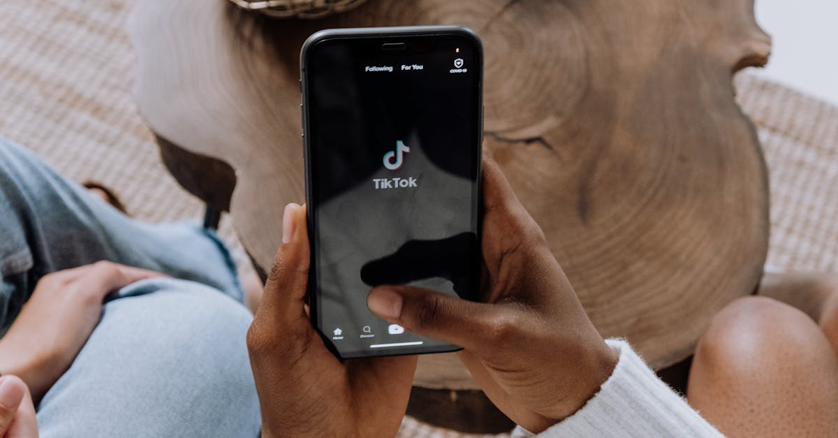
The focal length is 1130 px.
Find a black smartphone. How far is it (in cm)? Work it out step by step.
Position in the image: (390, 174)
Endpoints: (378, 353), (401, 28)
Size in pixels = √((401 - 378)² + (353 - 28)²) = 326 px
Real size ≈ 13.9 cm
Depth = focal length × real size / size in pixels = 1130 × 13.9 / 326 = 48.2 cm
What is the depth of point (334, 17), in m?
0.64
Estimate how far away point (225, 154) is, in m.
0.62
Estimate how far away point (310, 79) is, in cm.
46.7
